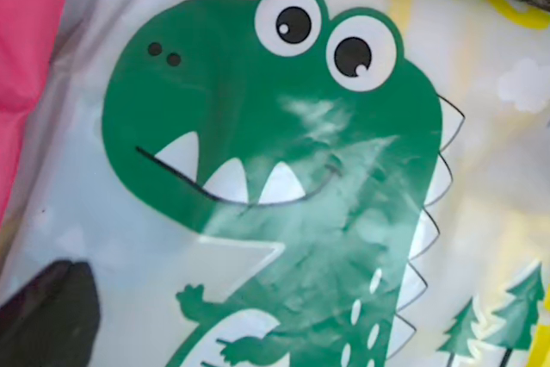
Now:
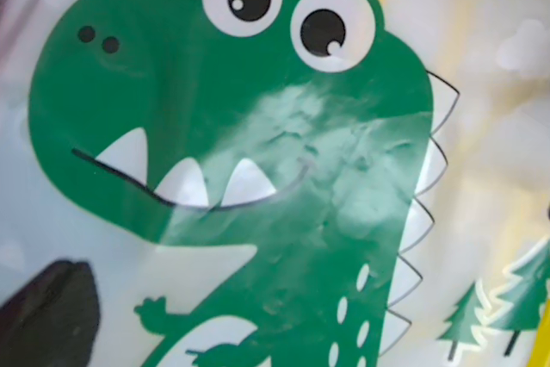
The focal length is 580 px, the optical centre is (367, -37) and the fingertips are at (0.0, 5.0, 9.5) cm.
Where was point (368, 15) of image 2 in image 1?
[391, 45]
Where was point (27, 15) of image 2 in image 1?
[107, 31]
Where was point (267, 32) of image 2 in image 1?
[306, 53]
